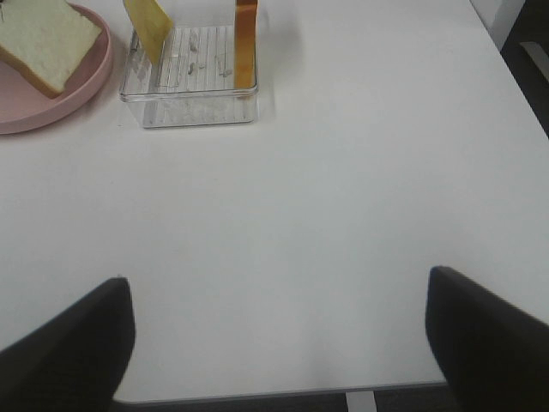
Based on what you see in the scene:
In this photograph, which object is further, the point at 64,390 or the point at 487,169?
the point at 487,169

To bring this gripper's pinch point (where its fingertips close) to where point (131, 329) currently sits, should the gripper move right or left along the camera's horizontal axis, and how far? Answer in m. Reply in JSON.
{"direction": "left", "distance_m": 0.040}

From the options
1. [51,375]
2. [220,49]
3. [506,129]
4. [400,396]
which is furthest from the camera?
[220,49]

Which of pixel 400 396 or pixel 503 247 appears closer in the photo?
pixel 400 396

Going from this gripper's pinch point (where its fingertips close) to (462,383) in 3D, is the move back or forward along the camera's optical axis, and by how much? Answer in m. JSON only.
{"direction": "back", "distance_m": 0.018}

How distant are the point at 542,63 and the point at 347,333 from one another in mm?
1532

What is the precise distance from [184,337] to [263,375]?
0.065 metres

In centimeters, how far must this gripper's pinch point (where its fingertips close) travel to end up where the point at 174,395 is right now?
22.0

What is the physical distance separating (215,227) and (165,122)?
0.440ft

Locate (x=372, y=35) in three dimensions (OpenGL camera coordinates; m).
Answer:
(0.118, 0.187, -0.520)

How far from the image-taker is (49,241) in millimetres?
370

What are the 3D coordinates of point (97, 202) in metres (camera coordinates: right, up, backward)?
(-0.161, -0.011, -0.391)

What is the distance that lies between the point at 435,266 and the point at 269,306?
0.448 ft

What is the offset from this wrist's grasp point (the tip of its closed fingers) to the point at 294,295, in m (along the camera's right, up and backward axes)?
(0.015, -0.051, -0.216)

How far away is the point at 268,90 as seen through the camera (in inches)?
18.55

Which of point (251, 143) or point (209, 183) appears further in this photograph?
point (251, 143)

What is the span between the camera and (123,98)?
0.403 metres

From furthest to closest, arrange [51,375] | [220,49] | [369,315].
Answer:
[220,49] > [369,315] > [51,375]

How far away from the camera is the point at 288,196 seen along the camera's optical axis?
0.389 meters

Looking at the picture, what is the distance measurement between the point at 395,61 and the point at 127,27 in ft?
1.088

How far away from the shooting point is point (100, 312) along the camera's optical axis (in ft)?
0.327

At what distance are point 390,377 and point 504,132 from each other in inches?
10.55

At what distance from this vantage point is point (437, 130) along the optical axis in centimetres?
43.0

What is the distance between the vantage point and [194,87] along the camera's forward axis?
47.8 cm

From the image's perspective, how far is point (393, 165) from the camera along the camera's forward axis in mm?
407

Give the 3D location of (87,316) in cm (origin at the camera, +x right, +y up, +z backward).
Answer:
(-4.1, -2.7, -9.4)

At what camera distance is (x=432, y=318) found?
11.7 cm
